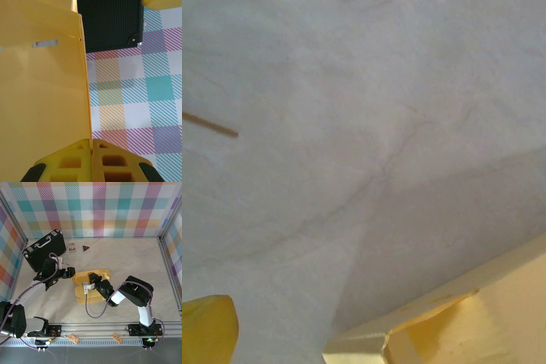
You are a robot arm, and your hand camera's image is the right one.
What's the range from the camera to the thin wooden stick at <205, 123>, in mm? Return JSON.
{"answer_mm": 234}
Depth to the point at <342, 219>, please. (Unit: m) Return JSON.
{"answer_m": 0.240}
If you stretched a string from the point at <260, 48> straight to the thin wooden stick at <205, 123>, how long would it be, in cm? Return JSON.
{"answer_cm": 7.5}
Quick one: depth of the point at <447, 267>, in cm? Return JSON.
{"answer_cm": 25.2}
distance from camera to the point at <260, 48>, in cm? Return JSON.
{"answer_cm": 26.8}
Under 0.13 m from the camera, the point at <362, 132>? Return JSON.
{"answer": false}
